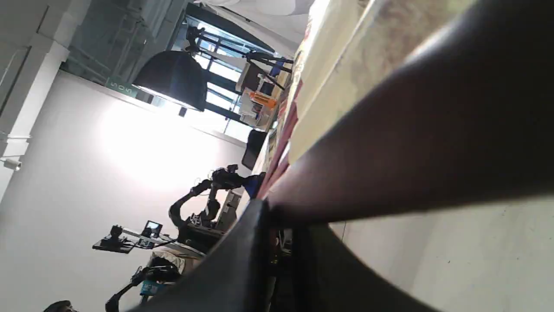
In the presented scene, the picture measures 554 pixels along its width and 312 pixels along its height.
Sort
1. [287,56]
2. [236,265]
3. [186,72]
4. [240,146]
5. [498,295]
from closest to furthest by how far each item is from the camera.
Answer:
[236,265]
[498,295]
[287,56]
[186,72]
[240,146]

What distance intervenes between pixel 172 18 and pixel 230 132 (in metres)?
2.157

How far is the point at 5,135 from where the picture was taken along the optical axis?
3.777 meters

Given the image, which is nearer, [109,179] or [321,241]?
[321,241]

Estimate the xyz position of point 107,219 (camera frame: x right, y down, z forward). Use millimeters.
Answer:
(-1797, 891, 4083)

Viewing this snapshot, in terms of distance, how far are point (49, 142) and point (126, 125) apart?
78.3cm

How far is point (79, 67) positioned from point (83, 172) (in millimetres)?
1338

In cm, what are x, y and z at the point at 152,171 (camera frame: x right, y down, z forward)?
(-141.7, 41.8, 429.7)

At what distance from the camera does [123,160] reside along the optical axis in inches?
168.22

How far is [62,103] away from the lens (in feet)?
14.244

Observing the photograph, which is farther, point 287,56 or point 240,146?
point 240,146

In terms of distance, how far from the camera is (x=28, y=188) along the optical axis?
404.0cm

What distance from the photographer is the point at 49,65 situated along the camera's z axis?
408.6cm

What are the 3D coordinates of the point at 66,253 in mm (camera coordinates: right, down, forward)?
(-2144, 1194, 3937)

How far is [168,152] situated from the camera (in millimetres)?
4397

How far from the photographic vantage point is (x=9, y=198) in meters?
3.987

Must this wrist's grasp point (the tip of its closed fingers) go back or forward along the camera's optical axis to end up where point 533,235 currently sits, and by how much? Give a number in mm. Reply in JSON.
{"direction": "forward", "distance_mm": 287}

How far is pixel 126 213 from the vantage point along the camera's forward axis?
4135mm

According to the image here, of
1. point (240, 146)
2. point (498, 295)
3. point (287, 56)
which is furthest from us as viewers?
point (240, 146)

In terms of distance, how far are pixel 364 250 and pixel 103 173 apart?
4.012 metres

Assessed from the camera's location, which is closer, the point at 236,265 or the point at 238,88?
the point at 236,265

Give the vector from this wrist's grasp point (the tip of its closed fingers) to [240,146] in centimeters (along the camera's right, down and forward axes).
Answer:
(-48.2, 12.0, 446.7)

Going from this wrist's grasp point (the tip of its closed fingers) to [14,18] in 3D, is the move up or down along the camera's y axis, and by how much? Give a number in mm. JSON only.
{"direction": "up", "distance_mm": 1161}

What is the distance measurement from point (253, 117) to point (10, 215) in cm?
266.9

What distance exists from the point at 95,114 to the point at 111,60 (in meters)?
1.175

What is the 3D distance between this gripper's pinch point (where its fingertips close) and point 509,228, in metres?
0.417

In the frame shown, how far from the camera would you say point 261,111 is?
3435 mm
